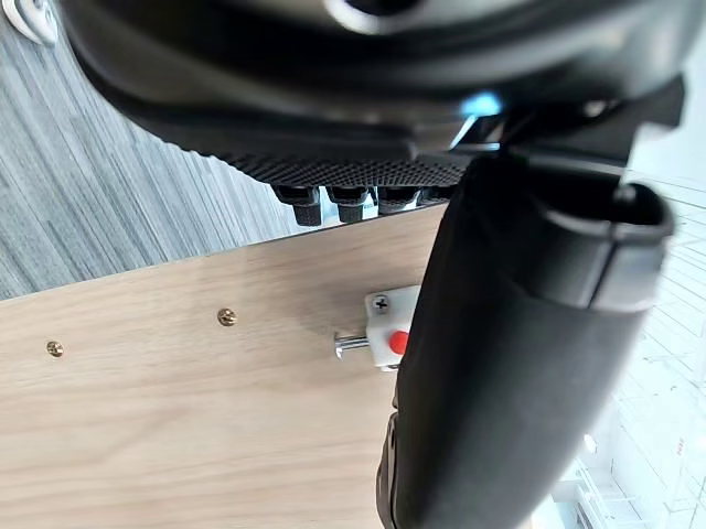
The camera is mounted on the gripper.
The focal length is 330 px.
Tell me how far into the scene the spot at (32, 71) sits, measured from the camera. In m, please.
around 0.795 meters
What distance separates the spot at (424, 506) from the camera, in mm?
around 64 millimeters
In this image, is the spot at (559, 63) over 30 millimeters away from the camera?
yes
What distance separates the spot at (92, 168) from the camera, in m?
around 0.931 meters
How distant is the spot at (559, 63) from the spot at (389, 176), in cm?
around 3.8 centimeters
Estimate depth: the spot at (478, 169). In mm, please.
around 53 millimeters
